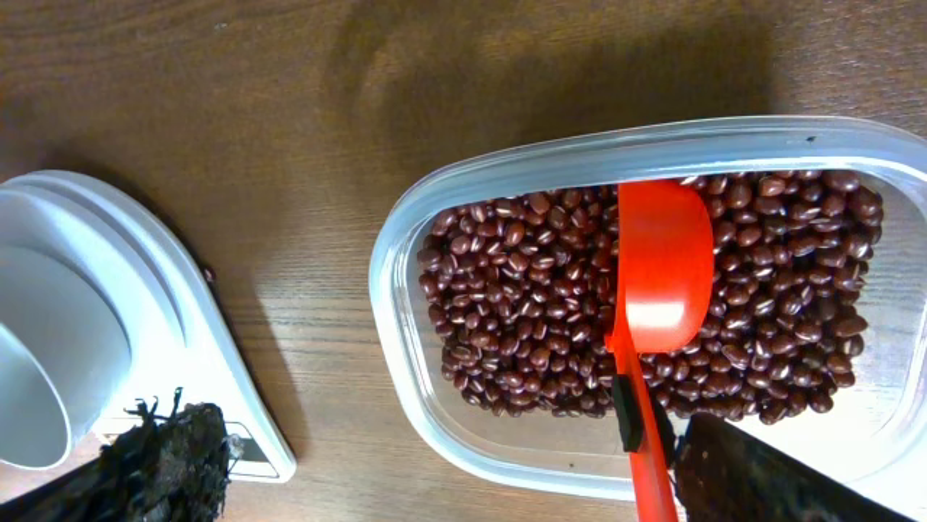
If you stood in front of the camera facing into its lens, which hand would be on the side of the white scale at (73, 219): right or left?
right

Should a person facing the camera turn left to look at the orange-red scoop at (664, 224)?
yes

